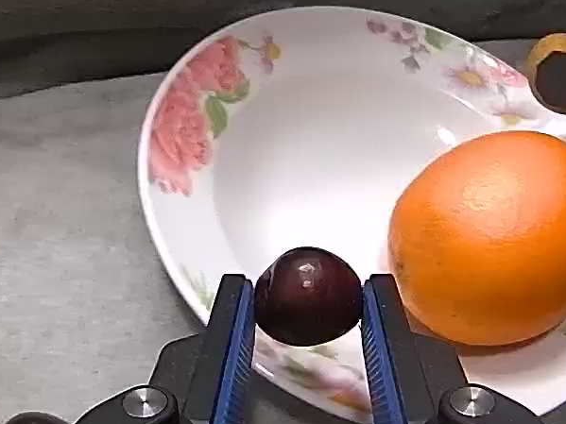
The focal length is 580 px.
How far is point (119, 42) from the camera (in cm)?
22.5
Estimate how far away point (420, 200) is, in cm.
16.1
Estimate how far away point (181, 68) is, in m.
0.198
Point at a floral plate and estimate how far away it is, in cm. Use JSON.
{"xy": [290, 130], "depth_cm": 22.1}
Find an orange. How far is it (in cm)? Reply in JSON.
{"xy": [500, 232], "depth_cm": 14.7}
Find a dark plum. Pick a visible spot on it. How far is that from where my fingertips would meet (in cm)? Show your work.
Where the fingertips would meet: pixel (307, 292), depth ≈ 13.1 cm
Dark plum: pixel (306, 292), depth ≈ 11.5 cm
Forward = object depth − fingertip depth = 11.5 − 13.1 = -1.6 cm
Right of the fingertips ≈ 0.0 cm
Down from the fingertips ≈ -0.4 cm
Straight-line distance = √(forward² + right² + down²) = √((-1.6)² + 0.0² + (-0.4)²) = 1.6 cm
